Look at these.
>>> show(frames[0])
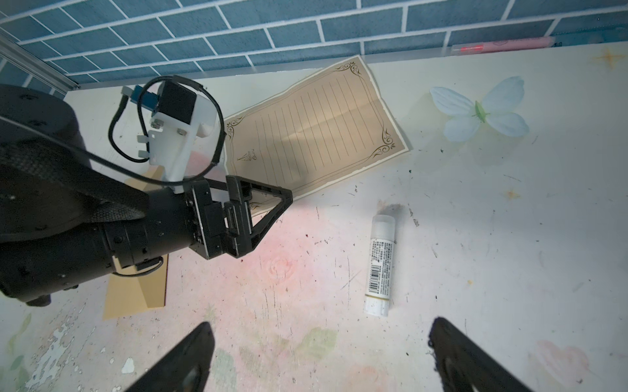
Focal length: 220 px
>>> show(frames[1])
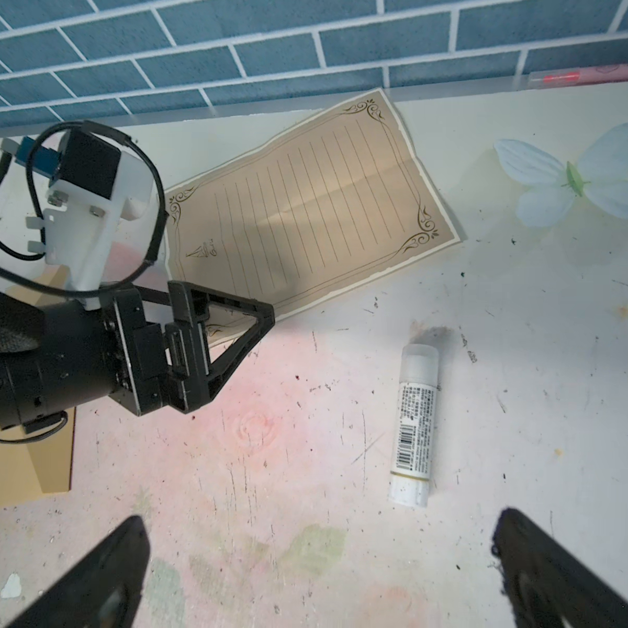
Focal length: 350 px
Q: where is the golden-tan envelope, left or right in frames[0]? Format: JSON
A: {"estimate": "left"}
